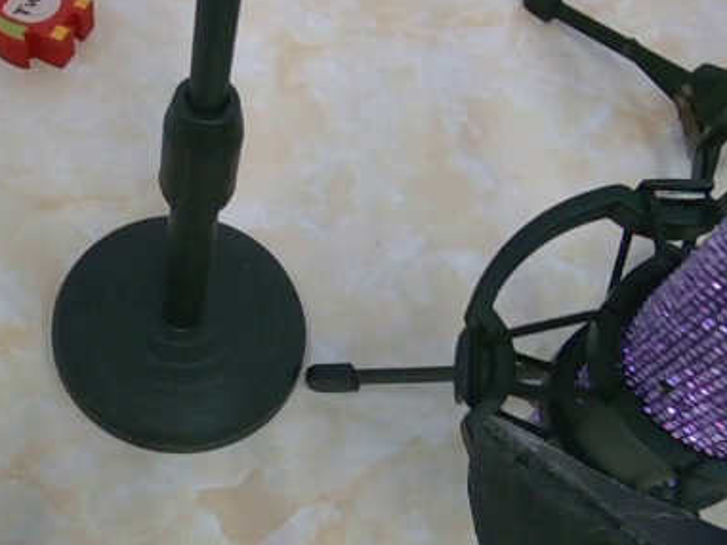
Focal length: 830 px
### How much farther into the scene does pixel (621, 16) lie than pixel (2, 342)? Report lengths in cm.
19.6 cm

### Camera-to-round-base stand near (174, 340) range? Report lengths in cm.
33.6 cm

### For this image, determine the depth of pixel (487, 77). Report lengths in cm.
48.0 cm

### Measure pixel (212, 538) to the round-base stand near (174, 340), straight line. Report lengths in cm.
8.2 cm

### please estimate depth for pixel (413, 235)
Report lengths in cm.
41.4 cm

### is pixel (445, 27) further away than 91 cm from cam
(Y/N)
N

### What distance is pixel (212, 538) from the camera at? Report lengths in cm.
31.7 cm

